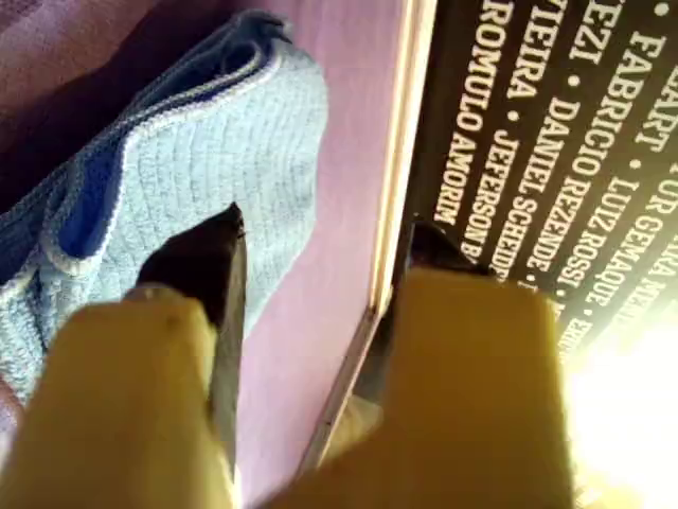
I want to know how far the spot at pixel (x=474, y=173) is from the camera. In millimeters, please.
648mm
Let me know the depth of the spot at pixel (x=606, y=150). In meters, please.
0.559m
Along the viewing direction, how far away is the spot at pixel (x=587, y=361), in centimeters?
82.3cm
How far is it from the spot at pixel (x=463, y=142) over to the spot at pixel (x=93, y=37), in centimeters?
50.1cm
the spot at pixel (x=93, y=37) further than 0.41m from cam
no
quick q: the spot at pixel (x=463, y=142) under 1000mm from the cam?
yes
